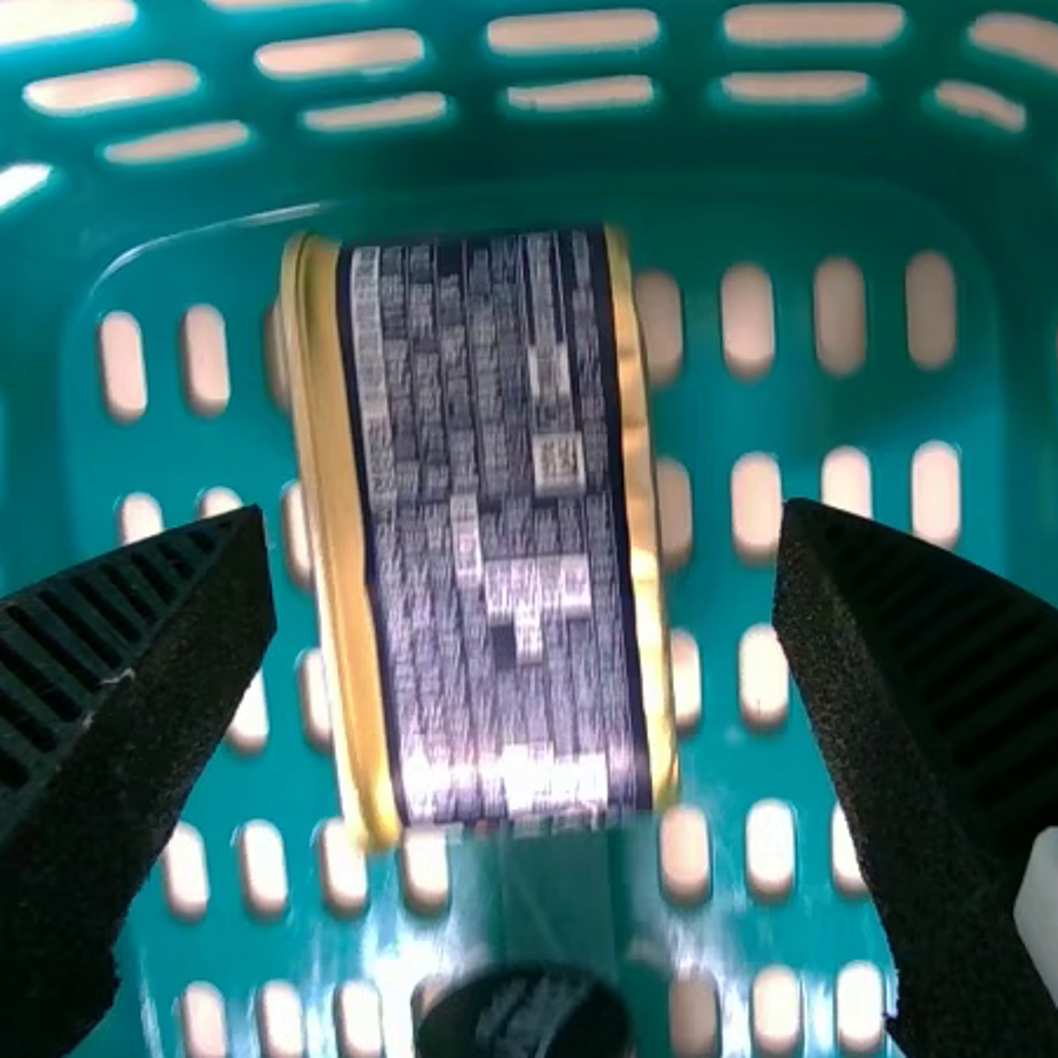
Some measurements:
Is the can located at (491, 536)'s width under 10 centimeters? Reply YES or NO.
YES

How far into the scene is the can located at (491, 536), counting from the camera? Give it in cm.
approximately 13.2 centimeters

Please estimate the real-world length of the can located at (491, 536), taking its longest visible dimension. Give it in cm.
approximately 8.8 centimeters

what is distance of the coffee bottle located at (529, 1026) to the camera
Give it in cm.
approximately 15.7 centimeters

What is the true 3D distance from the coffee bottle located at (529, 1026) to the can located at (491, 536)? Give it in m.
approximately 0.088 meters

